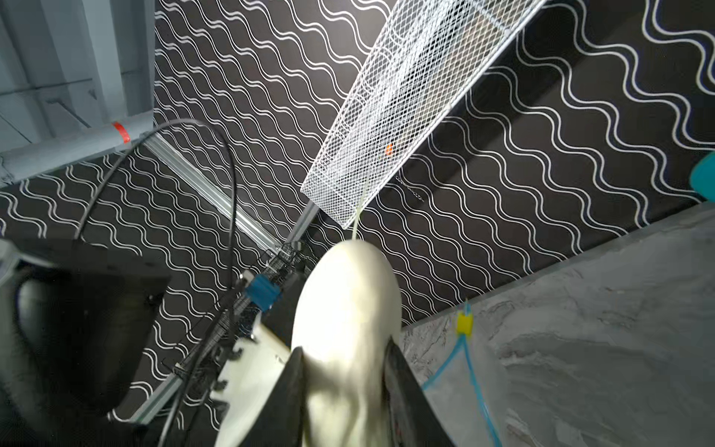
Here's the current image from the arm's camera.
How far is pixel (366, 323) from me, looking through this camera (centimetres)?
8.7 cm
checking depth order, pixel (540, 353) or pixel (57, 186) nearer the camera?
Pixel (540, 353)
How far do you reckon pixel (419, 257) is from pixel (113, 423) (centimetres)?
54.7 cm
What depth does the camera see pixel (113, 423) at (centimetres)?
11.8 cm
Give me the range from the camera to pixel (265, 409). [centimetres]
6.4 cm
Which is the more distant of pixel (615, 429) and pixel (419, 257)?
Pixel (419, 257)
